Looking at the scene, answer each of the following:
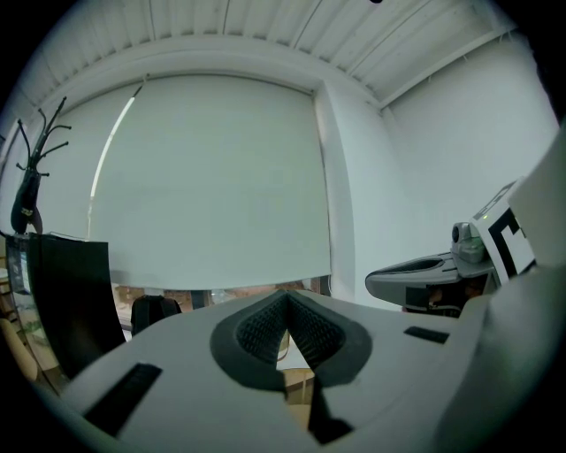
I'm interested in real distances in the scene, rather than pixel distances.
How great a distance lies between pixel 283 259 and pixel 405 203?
1.327m

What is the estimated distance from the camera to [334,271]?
0.879 m

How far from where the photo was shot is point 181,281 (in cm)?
56.0

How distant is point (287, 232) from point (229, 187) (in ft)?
1.428

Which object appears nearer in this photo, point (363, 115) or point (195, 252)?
point (195, 252)

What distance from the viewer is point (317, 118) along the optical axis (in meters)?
1.064

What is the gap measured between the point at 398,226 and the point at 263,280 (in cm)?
118.1

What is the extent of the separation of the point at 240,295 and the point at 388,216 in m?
1.340

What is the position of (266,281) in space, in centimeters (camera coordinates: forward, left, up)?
(72.5, 9.4, -32.4)

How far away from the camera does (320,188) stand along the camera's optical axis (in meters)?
0.950

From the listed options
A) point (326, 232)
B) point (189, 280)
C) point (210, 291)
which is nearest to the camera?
point (189, 280)

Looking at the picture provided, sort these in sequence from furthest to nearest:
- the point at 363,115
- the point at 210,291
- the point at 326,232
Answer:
the point at 363,115 → the point at 326,232 → the point at 210,291

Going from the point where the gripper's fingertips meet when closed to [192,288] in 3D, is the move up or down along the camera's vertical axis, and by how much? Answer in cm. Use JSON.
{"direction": "down", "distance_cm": 27.9}

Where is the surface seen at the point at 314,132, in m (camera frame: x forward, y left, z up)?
(1.020, -0.276, 0.823)

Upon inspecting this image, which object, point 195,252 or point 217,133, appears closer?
point 195,252

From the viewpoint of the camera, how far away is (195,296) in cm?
60.9

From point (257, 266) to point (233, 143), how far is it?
77.8 cm

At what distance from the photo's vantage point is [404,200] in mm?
1054

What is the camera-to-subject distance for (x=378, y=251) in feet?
2.681

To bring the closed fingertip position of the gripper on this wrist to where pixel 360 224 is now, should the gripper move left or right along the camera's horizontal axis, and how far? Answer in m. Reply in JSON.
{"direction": "right", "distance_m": 0.485}

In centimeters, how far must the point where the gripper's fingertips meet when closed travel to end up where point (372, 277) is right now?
9.2

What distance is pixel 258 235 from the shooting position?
2.436 ft

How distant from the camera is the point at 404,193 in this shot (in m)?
1.076

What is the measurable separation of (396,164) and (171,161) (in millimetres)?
1971

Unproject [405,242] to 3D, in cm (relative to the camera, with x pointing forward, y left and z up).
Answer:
(96.8, -112.9, -16.3)

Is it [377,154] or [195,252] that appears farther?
[377,154]

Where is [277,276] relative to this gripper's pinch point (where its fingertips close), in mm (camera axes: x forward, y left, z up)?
(642, 42, -248)
